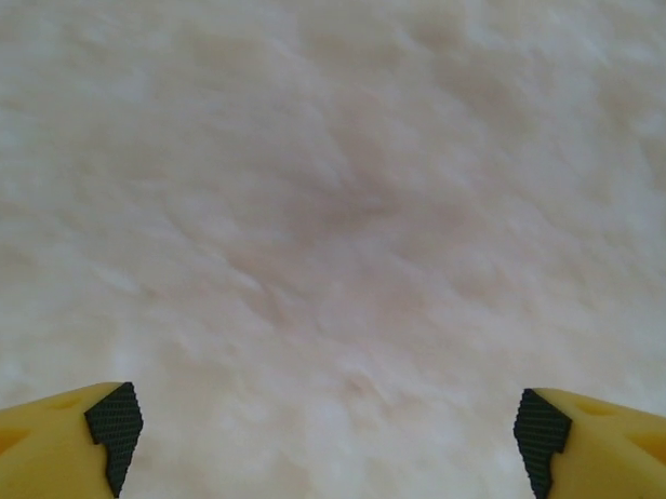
Answer this for the image: the spot at pixel (538,58) closer to the camera than the spot at pixel (277,453)?
Answer: No.
If I'm looking through this camera, how far away is the spot at pixel (220,184)?
Answer: 251 mm.
What's the depth of the spot at pixel (550,130) in this frame?
Answer: 279 mm.
For this image, determine the depth of the spot at pixel (14,139).
Answer: 248 mm.
If I drew a straight line from the spot at pixel (516,129) to the spot at pixel (454,131), how long would it be?
Answer: 42 mm.
What's the camera depth reading for the spot at pixel (516,129)?
Answer: 278 mm.
please estimate depth for the spot at pixel (454,131)
Answer: 273 mm.
